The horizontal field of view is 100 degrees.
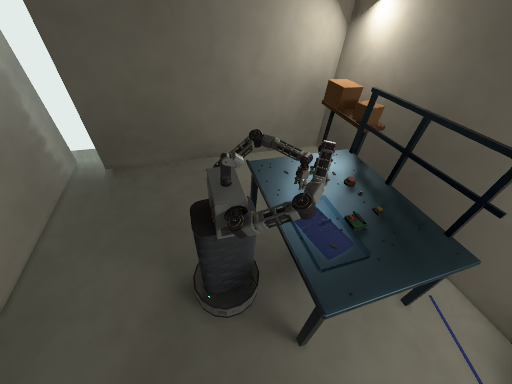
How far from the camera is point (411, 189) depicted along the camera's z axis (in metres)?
2.577

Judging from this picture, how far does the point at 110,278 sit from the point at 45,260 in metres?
0.754

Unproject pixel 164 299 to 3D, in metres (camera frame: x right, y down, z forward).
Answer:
(-0.851, 1.000, 2.011)

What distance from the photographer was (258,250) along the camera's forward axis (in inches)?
97.10

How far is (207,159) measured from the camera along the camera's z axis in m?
3.778

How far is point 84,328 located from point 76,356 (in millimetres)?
195

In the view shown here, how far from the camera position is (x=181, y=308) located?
1.962 m

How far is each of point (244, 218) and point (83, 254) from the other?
219.8cm

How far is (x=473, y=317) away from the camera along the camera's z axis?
6.758ft

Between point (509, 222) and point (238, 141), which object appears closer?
point (509, 222)

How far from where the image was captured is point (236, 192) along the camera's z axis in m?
1.209

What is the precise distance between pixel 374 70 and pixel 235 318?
3323 millimetres

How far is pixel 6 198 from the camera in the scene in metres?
2.086

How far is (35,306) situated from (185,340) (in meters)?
1.380

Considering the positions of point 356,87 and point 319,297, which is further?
point 356,87

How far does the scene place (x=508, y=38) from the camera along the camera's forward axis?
164.8cm

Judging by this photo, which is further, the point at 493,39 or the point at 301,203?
the point at 493,39

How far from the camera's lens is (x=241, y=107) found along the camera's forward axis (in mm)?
3411

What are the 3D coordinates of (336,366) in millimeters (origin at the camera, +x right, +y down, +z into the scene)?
(638, 1384, 1715)

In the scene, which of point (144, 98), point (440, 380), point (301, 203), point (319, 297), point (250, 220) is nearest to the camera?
point (301, 203)

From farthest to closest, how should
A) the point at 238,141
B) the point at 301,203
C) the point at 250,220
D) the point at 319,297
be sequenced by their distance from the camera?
the point at 238,141, the point at 319,297, the point at 250,220, the point at 301,203

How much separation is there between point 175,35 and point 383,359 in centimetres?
390.6

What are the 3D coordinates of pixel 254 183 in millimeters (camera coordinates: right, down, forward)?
(-17, -95, 2411)
